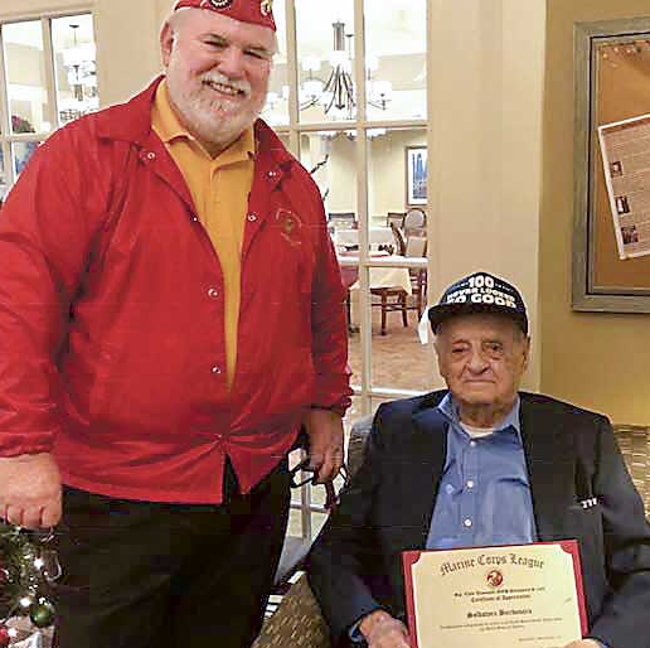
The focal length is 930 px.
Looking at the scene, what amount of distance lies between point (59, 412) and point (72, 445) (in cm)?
6

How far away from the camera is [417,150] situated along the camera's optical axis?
212cm

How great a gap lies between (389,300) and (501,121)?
0.50 m

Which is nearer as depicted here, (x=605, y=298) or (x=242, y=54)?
(x=242, y=54)

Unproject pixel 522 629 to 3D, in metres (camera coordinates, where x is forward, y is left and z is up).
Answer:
(1.52, -0.32, -0.50)

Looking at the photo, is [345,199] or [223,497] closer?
[223,497]

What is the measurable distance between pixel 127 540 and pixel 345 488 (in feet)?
1.46

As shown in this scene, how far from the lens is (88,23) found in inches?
94.0

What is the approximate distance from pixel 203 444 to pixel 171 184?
0.42 metres

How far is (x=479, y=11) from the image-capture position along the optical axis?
78.2 inches

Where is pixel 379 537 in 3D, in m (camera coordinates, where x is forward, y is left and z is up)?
(1.69, -0.10, -0.39)

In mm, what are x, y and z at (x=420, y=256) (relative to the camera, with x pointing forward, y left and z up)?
(2166, -220, 156)

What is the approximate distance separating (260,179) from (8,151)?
1257 mm

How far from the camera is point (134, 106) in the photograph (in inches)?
59.7

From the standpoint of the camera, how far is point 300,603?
164 cm

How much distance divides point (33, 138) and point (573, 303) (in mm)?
1488

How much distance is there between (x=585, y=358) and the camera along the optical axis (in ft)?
6.60

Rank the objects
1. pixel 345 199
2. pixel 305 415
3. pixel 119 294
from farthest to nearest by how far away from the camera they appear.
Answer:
pixel 345 199 > pixel 305 415 > pixel 119 294

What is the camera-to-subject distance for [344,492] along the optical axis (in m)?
1.77

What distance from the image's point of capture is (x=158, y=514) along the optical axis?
5.00 feet

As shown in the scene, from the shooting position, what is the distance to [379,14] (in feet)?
6.98

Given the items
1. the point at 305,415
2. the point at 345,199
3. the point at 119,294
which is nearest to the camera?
the point at 119,294

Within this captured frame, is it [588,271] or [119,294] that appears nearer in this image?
[119,294]
